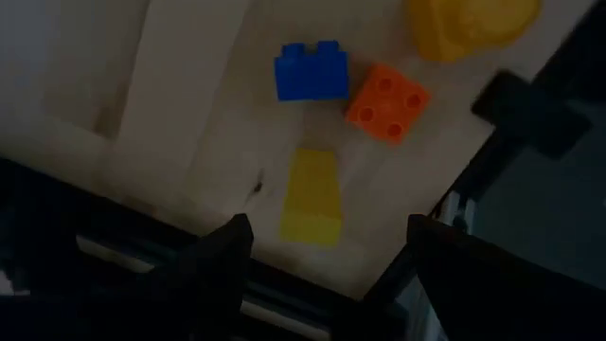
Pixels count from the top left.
> What lateral correction lines the TCP up with the blue two-stud brick at column 311, row 71? Give it in mm. Digits only. Positive means left.
8
> In gripper-forward terms, how far away is the small yellow plastic brick at column 312, row 196 from the tips? Give it in mm. Digits only.
25
> Tell me how much farther the gripper must advance to line up with the orange four-stud brick at column 386, row 101. Give it in mm. Digits only.
53
